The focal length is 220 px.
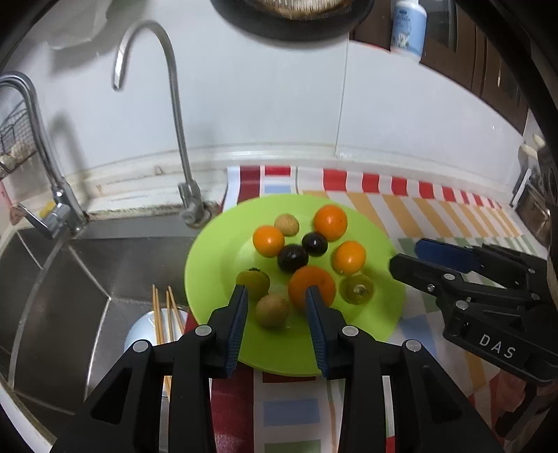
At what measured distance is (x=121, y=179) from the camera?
0.320m

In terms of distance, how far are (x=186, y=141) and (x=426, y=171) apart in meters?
0.453

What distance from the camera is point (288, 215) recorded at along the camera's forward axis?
0.788ft

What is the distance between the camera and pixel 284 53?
0.218 m

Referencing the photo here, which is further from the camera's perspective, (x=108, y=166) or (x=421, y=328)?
(x=108, y=166)

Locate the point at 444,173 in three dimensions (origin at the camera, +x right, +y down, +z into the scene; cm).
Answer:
(36.3, -13.9, 34.3)

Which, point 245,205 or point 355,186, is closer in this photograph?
point 245,205

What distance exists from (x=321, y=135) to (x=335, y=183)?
0.085 m

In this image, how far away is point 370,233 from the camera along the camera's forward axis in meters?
0.236

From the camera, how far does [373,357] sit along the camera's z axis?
6.1 cm

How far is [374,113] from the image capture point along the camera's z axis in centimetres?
28.2

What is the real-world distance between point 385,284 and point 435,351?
0.304 feet

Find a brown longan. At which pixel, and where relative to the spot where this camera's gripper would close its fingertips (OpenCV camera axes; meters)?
(272, 310), offset (-0.003, 0.022, 0.029)

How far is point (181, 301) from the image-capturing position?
0.364 metres

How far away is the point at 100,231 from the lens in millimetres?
279

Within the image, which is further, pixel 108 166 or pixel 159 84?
pixel 108 166

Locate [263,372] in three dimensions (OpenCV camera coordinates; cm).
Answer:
(-1.0, 10.6, 14.3)

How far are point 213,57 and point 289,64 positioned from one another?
110 millimetres

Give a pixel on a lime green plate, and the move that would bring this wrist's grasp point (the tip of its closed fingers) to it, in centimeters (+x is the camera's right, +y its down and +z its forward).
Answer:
(378, 315), offset (8.9, 3.5, 3.4)

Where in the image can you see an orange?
(311, 283)

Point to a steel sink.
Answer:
(70,278)
